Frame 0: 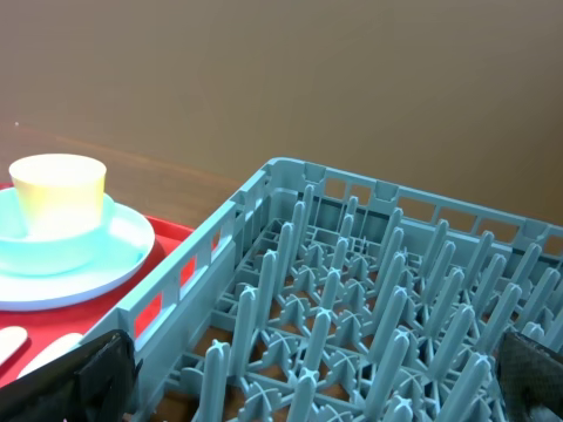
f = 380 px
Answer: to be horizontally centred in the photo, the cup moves right.
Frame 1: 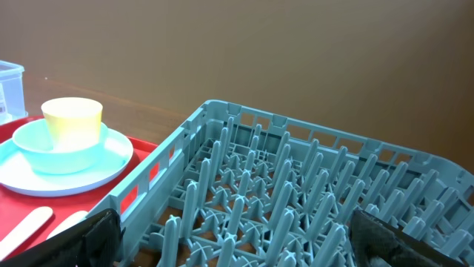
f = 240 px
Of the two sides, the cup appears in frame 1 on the left.
